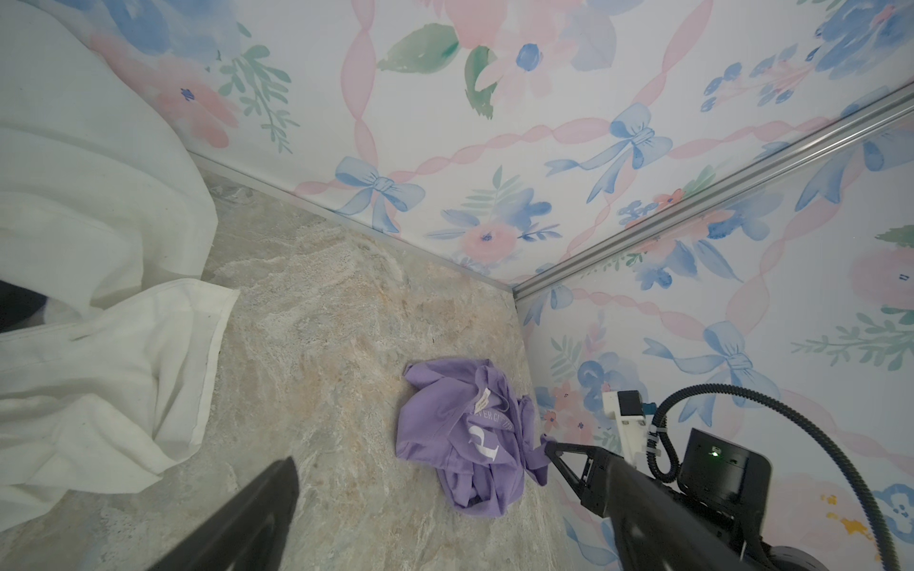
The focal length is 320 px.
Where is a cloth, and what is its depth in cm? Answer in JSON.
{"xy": [468, 427], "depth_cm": 46.0}
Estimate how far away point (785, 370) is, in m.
0.517
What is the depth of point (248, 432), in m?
0.321
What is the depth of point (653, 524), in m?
0.071
